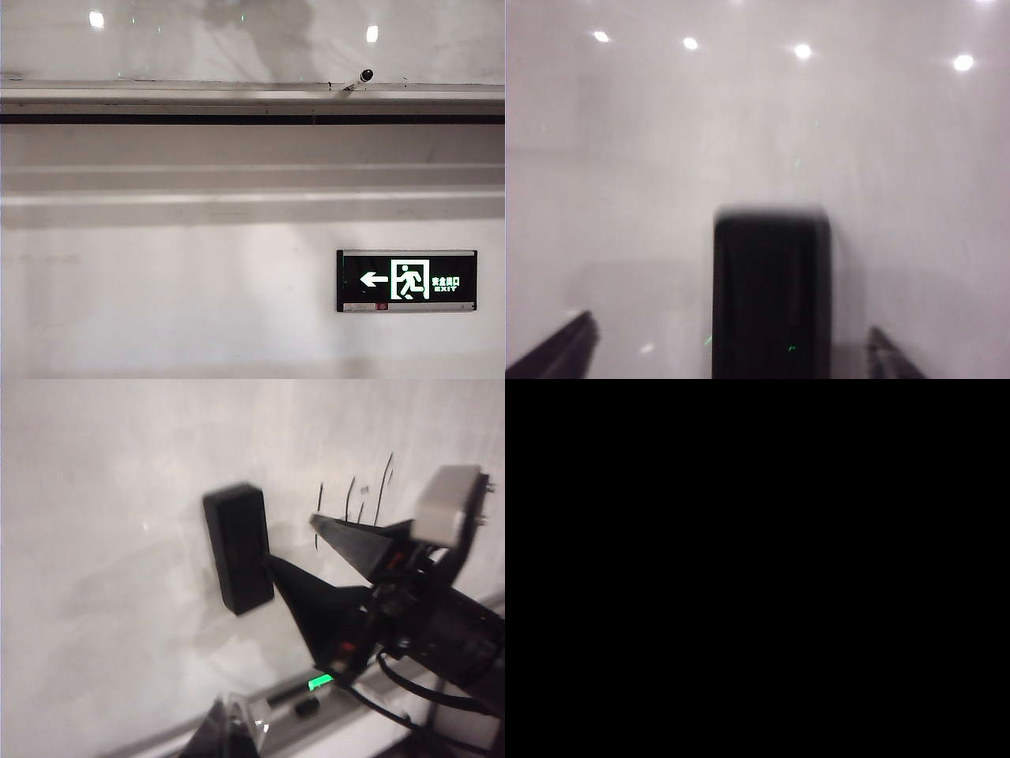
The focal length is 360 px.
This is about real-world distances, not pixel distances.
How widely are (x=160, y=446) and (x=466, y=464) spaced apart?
0.440 meters

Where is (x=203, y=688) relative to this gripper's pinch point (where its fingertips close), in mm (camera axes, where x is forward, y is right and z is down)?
(332, -56, 104)

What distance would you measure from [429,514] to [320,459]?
0.199 meters

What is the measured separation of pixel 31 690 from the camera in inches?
12.43

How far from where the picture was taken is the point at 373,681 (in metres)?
0.559

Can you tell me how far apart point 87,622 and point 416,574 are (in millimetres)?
270

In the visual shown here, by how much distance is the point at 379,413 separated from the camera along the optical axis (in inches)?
15.24

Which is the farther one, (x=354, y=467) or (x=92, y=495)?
(x=354, y=467)

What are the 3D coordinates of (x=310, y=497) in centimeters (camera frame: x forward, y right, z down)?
(38.7, 5.5, -7.8)

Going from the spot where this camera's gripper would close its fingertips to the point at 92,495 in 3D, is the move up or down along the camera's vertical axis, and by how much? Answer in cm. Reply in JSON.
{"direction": "up", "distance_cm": 9.4}

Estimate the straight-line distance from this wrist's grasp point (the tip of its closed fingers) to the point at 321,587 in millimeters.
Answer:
169

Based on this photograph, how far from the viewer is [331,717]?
499 millimetres

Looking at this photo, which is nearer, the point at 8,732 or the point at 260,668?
the point at 8,732

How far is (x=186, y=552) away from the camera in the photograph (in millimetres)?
338

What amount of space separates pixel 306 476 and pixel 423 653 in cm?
21.5

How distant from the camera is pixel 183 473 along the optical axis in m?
0.303

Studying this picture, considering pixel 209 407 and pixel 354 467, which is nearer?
pixel 209 407

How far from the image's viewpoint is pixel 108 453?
0.268 meters

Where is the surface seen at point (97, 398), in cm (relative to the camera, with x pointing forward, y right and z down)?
(24.9, -11.2, -11.9)

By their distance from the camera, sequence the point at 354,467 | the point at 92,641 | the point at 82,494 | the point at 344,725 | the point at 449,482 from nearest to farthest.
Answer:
the point at 449,482
the point at 82,494
the point at 92,641
the point at 354,467
the point at 344,725

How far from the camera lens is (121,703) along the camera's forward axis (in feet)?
1.221

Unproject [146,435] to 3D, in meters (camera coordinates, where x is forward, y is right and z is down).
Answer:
(0.276, -0.086, -0.103)

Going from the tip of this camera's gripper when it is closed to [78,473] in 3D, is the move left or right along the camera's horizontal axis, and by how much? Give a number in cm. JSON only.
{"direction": "left", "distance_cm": 12.3}

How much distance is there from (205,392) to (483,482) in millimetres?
208

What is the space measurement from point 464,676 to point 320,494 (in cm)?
23.3

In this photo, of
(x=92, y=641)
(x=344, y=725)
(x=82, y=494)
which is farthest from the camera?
(x=344, y=725)

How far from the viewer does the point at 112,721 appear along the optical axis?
1.231 ft
